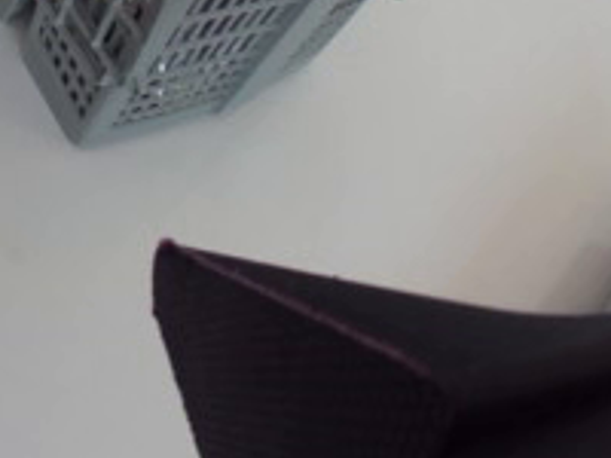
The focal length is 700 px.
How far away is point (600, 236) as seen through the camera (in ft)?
1.393

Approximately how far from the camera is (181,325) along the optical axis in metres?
0.106

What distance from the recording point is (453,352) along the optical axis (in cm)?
6.6

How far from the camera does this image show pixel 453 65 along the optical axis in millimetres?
404

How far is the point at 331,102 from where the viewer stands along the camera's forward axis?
331 mm

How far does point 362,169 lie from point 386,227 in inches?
1.15

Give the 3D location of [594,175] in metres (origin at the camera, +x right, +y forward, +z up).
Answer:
(0.202, 0.450, 0.024)

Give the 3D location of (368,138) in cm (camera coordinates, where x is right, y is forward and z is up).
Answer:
(3.1, 33.5, 4.1)

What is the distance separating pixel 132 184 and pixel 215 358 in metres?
0.169

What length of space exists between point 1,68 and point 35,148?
36 millimetres

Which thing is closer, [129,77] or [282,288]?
[282,288]

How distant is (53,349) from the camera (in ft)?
0.697

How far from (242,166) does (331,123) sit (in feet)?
0.196

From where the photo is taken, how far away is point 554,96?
0.462m

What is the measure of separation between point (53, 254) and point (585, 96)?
41.4cm

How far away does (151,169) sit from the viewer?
0.259 metres

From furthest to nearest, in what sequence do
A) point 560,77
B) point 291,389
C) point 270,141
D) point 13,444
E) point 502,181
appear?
point 560,77 > point 502,181 > point 270,141 > point 13,444 > point 291,389

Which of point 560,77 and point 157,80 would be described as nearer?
point 157,80

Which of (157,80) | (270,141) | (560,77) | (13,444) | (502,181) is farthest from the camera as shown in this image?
(560,77)

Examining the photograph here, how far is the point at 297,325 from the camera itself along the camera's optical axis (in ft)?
0.260

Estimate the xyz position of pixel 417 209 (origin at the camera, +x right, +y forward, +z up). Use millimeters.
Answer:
(54, 334, 8)

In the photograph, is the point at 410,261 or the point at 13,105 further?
the point at 410,261
